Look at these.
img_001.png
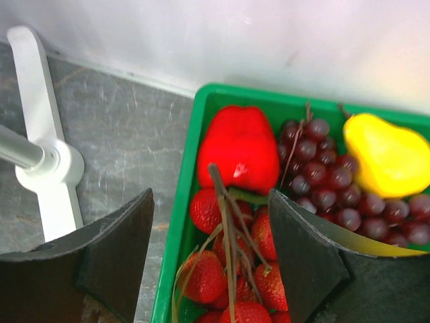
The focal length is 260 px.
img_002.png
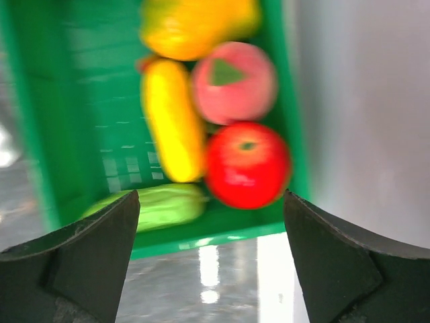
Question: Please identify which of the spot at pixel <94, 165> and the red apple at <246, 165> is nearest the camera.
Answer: The red apple at <246, 165>

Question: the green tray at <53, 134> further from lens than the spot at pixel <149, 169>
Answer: Nope

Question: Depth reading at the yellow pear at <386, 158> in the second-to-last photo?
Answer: Approximately 0.232 m

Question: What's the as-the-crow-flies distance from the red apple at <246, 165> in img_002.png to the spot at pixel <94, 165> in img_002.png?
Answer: Approximately 0.180 m

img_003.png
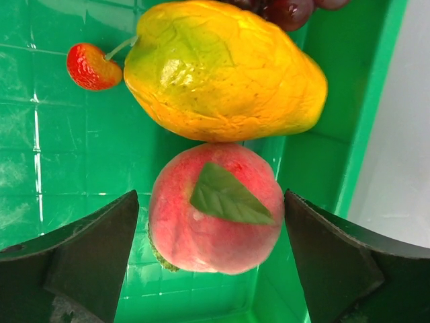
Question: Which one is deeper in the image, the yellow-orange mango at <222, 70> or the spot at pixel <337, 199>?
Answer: The spot at pixel <337, 199>

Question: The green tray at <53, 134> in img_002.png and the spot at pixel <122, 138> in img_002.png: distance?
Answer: Approximately 0.067 m

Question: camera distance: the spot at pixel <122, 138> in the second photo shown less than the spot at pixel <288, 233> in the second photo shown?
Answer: Nope

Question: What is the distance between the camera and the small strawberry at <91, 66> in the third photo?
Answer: Approximately 0.131 m

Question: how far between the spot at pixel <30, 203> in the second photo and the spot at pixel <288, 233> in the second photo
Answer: Approximately 0.299 m

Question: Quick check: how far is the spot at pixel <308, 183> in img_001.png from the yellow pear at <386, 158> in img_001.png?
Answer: Approximately 0.072 m

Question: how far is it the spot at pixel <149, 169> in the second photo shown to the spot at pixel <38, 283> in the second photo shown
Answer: Approximately 0.237 m

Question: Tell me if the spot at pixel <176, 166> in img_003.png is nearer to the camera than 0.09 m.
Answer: Nope

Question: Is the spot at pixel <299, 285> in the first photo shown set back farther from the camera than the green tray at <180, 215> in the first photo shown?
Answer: Nope

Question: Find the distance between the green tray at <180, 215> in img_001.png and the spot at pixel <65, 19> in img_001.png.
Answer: Approximately 0.255 m

